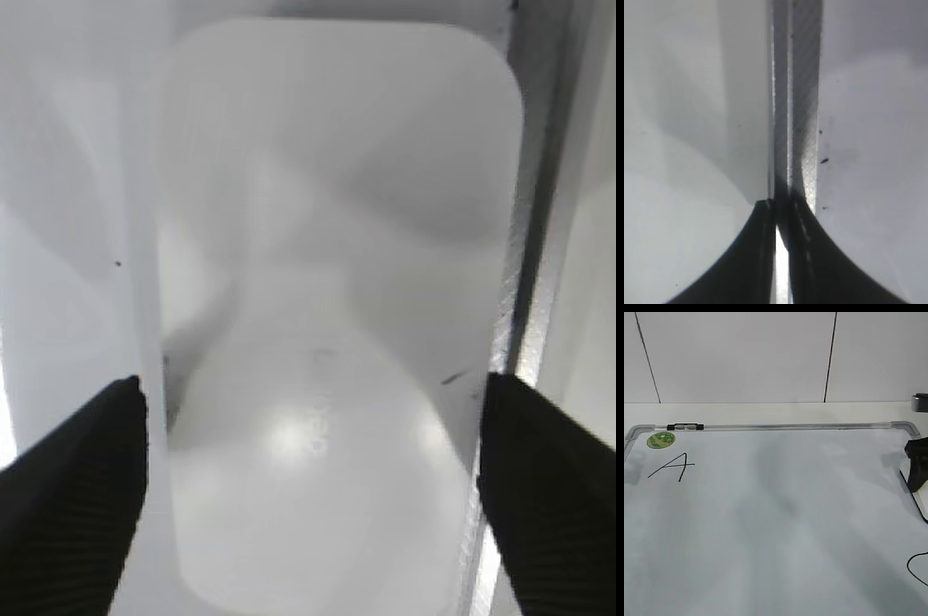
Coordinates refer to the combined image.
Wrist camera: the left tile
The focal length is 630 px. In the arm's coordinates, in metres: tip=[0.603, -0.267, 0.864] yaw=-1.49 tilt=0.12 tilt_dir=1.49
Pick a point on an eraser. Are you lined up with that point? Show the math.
Eraser: at (332, 321)
Going straight down, the gripper lands at: (310, 416)
Gap right in the image ≈ 0.004 m
Gap up in the image ≈ 0.024 m
Image right, in the arm's axes = (cos(yaw), sin(yaw)) = (cos(-1.49), sin(-1.49)) = (0.081, -0.997)
Image up, in the arm's axes = (-sin(yaw), cos(yaw)) = (0.997, 0.081)
Move = gap right × image right + gap up × image up = 0.004 × (0.081, -0.997) + 0.024 × (0.997, 0.081) = (0.024, -0.002) m
Goal = tip + move = (0.603, -0.267) + (0.024, -0.002) = (0.627, -0.269) m
Distance to move = √(0.024² + (-0.002)²) = 0.024 m
Lined up (within 0.02 m)? 0.024 ≥ 0.02, so no
